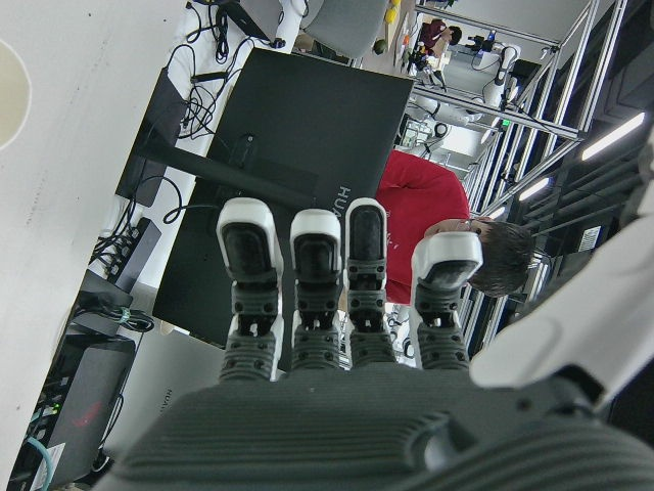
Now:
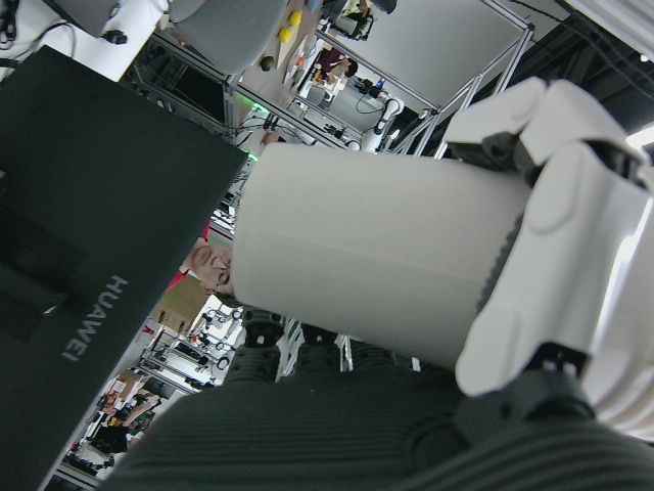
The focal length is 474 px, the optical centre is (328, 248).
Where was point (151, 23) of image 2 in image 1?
[296, 27]
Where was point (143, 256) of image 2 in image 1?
[356, 169]
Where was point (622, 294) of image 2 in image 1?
out of view
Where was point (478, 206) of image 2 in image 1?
out of view
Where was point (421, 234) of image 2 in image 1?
out of view
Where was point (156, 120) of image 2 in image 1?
[342, 74]
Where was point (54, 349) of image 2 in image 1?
hidden
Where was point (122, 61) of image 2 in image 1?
hidden
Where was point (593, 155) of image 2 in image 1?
out of view
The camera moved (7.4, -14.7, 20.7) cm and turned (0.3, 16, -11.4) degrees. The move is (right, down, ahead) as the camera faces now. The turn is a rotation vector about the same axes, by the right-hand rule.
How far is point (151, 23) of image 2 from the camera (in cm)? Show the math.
Same point in image 1: (296, 27)
Lens distortion: small
Without the rotation = (296, 27) rotated by (-0.3, -16, 11.4) degrees = (206, 4)
Disparity in x = 206 − 151 = 55 px
Pixels from centre = 206 − 328 = -122 px
Depth = (focal length × move right − pixels from centre × move ahead) ÷ disparity = (474 × 7.4 − (-122) × 20.7) ÷ 55 = (3507.6 − (-2525.4)) ÷ 55 = 6033 ÷ 55 = 109.7 cm
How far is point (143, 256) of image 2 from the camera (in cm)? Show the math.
Same point in image 1: (356, 169)
Lens distortion: small
Without the rotation = (356, 169) rotated by (-0.3, -16, 11.4) degrees = (238, 164)
Disparity in x = 238 − 143 = 95 px
Pixels from centre = 238 − 328 = -90 px
Depth = (focal length × move right − pixels from centre × move ahead) ÷ disparity = (474 × 7.4 − (-90) × 20.7) ÷ 95 = (3507.6 − (-1863)) ÷ 95 = 5370.6 ÷ 95 = 56.5 cm
